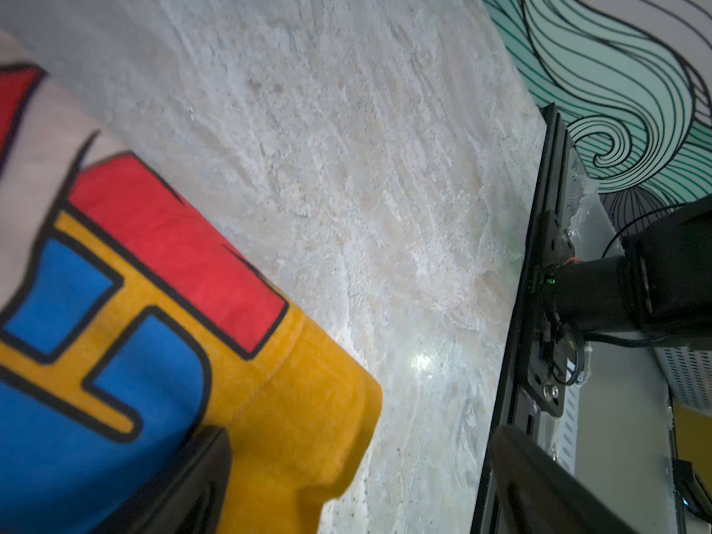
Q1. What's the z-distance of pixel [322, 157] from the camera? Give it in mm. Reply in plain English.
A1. The distance from the camera to pixel [322, 157] is 171 mm.

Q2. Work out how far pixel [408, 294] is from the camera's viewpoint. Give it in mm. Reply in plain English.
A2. Relative to the camera, pixel [408, 294] sits at a depth of 191 mm.

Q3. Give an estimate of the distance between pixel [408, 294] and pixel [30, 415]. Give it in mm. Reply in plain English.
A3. The segment joining pixel [408, 294] and pixel [30, 415] has a length of 164 mm.

